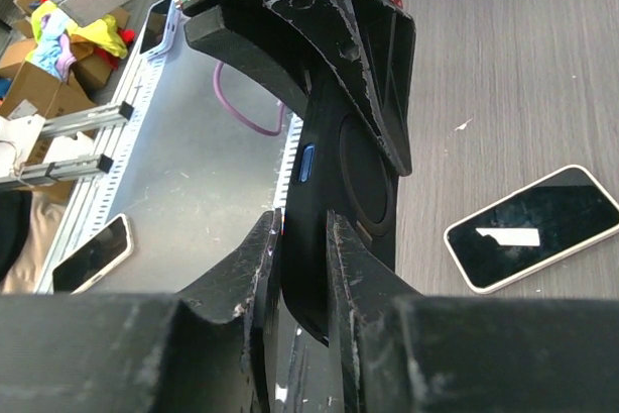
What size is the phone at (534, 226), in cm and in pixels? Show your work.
Real size ≈ 15.2 cm
Endpoints: (457, 264), (607, 192)
Size in the image = √((607 - 457)² + (264 - 192)²) = 166 px
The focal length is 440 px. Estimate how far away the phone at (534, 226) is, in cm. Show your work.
Distance from the camera = focal length · real size / size in the image = 440 · 15.2 / 166 = 40.3 cm
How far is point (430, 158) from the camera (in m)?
0.51
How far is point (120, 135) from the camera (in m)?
0.83
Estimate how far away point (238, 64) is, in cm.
18.5
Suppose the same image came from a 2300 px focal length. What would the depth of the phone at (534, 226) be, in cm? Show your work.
Distance from the camera = focal length · real size / size in the image = 2300 · 15.2 / 166 = 210.6 cm
